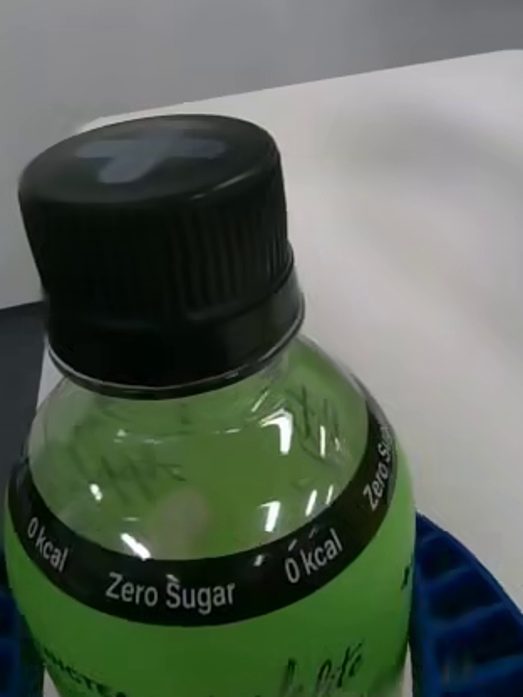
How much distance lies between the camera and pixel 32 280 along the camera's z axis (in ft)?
5.860

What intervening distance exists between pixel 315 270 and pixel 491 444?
0.186 meters

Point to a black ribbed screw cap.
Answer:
[156,243]

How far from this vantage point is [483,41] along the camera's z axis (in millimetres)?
1697

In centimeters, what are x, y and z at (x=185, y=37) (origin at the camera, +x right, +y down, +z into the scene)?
(-18.0, -73.8, 152.2)

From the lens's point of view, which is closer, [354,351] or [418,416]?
[418,416]

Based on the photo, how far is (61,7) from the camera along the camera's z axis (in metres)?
1.421

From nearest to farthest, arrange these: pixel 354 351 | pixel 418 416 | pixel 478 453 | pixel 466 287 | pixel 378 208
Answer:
pixel 478 453 → pixel 418 416 → pixel 354 351 → pixel 466 287 → pixel 378 208

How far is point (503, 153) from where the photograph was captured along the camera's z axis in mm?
589

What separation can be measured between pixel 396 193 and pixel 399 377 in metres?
0.240

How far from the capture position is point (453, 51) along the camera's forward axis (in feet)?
5.559

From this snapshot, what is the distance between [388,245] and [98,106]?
1.299 metres

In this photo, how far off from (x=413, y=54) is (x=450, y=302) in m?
1.486

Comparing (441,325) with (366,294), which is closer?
(441,325)

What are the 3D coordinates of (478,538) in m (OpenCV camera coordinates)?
(0.086, 0.076, 0.270)

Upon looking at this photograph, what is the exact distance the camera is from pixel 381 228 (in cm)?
49.6

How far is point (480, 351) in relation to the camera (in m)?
0.367

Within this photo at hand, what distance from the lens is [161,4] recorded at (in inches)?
57.76

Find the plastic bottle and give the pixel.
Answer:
(218, 520)
